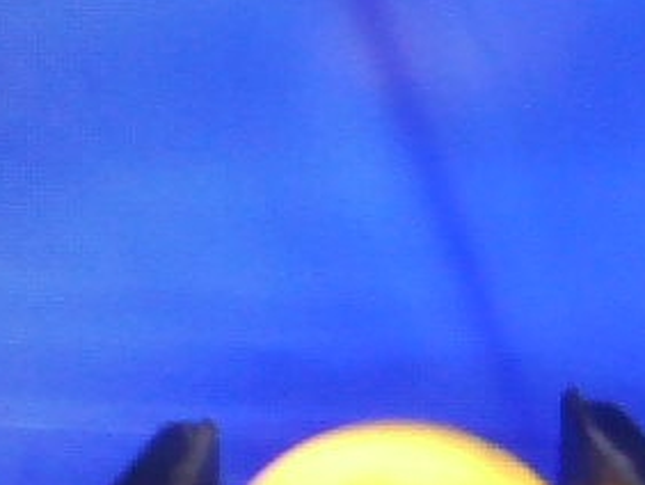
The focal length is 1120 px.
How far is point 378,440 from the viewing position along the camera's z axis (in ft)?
0.352

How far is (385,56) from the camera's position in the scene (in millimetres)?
91

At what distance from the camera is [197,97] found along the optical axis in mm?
101

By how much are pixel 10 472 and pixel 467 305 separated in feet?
0.334

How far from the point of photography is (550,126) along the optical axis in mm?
97

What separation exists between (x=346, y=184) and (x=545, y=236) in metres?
0.022

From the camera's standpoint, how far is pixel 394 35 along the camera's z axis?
0.289 ft

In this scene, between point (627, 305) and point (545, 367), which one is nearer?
point (627, 305)

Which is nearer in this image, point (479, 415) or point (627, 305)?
point (627, 305)

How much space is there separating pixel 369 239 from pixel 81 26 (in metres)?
0.042

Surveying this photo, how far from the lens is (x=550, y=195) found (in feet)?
0.353

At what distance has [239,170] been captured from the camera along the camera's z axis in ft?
0.370

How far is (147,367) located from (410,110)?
90 millimetres

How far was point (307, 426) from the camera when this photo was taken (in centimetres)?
18.9

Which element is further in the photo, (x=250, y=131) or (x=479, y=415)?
(x=479, y=415)

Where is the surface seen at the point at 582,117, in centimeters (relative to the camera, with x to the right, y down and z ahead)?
(2.2, -1.1, 9.5)

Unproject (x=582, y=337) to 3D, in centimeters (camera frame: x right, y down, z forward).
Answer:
(3.2, 1.2, 13.9)

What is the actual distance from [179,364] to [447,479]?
0.078 m

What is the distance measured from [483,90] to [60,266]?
70mm

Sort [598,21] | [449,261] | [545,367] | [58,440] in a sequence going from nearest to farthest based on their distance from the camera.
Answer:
[598,21] → [449,261] → [545,367] → [58,440]

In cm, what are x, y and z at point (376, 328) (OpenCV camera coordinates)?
(0.7, 1.1, 14.7)

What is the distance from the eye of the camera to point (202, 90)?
100 mm

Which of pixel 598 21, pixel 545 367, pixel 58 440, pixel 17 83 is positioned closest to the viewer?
pixel 598 21
